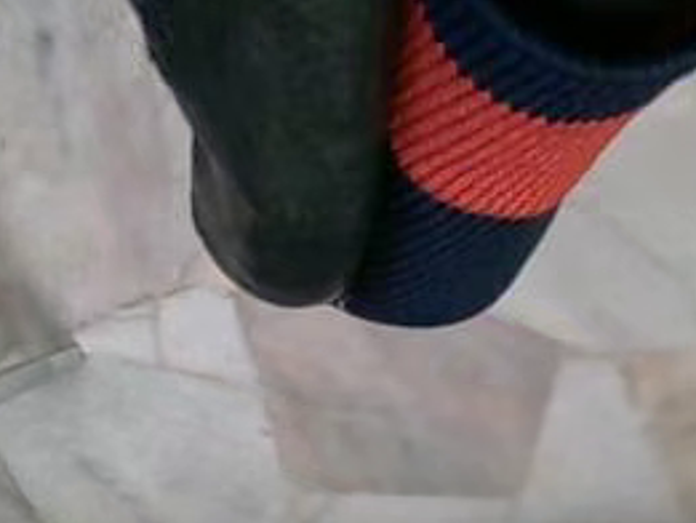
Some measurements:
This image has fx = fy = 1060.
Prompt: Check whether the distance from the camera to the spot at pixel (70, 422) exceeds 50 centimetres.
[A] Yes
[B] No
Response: [A]

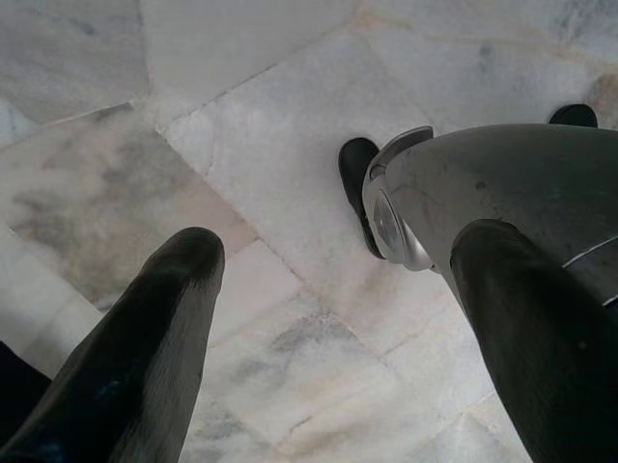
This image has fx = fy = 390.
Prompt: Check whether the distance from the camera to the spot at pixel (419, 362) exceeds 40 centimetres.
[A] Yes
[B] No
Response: [A]

